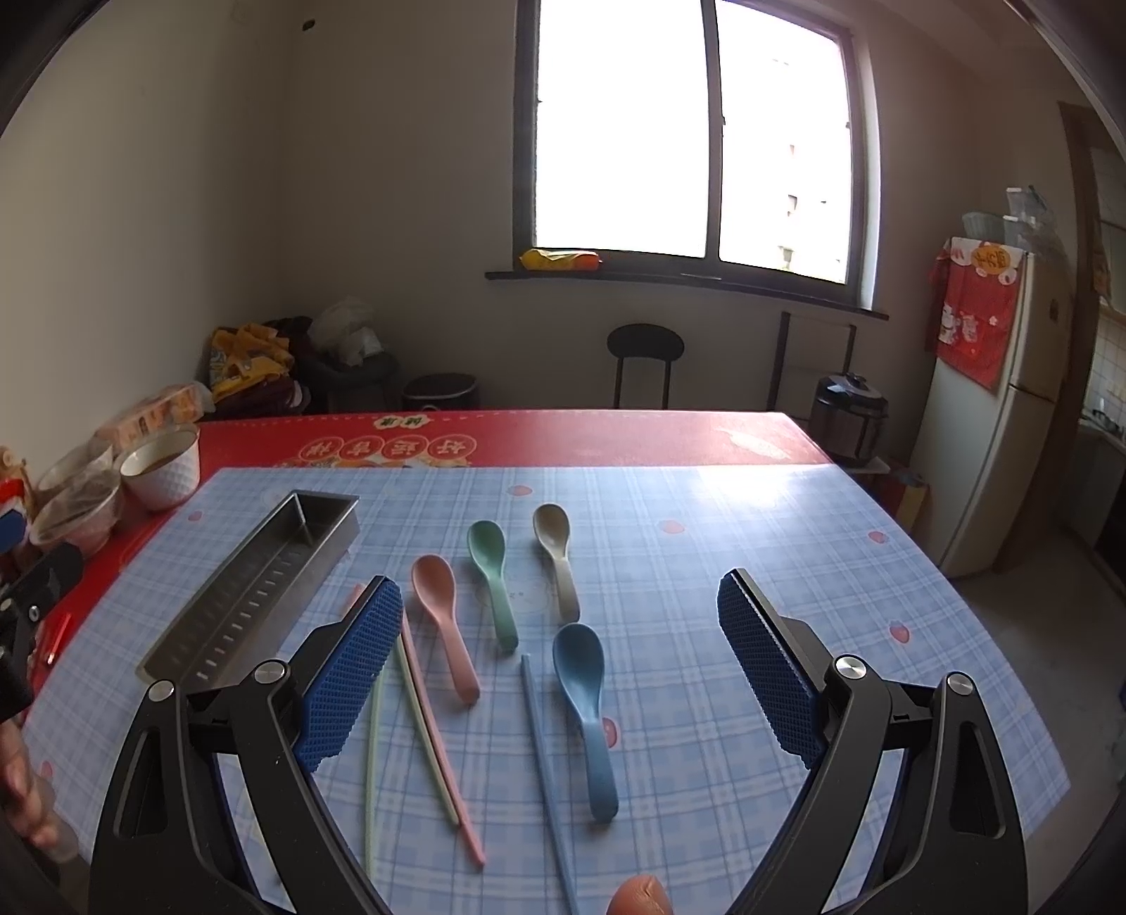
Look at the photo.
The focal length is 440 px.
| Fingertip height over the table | 17.9 centimeters |
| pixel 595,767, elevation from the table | 1.8 centimeters |
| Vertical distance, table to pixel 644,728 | 0.0 centimeters |
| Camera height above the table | 27.4 centimeters |
